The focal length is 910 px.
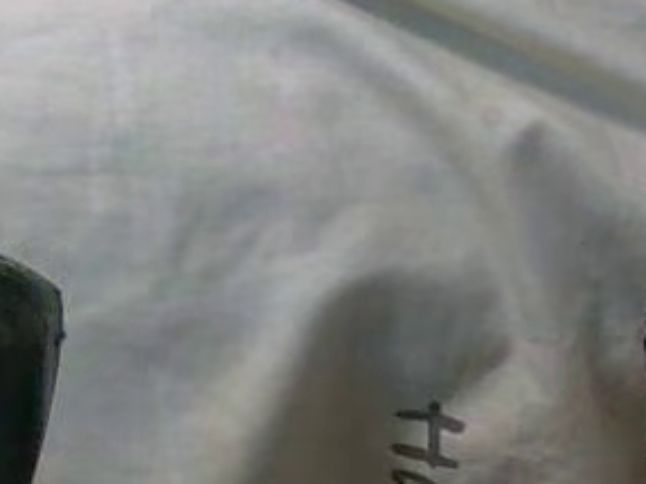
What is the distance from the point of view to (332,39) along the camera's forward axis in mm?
207

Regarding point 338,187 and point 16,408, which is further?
point 338,187

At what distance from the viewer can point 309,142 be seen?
0.654 feet

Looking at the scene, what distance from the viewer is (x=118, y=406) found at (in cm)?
20.5

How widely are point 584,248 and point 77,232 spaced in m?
0.111

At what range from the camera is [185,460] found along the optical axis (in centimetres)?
20.6

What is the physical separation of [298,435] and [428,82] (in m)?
0.084

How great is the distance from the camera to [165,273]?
0.652ft

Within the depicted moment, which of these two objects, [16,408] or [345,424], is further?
[345,424]

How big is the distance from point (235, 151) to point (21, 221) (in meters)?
0.049

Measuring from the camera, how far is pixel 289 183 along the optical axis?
19.8 cm

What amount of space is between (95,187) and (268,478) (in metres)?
0.076

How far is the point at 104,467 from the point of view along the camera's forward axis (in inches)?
8.20

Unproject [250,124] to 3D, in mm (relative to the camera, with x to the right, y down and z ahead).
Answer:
(-16, -25, 200)

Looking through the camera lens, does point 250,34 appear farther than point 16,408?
Yes

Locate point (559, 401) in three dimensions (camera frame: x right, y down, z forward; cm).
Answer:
(5.4, 3.7, 21.3)

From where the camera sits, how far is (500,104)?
0.204 metres

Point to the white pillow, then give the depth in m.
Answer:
(307, 190), 0.198 m
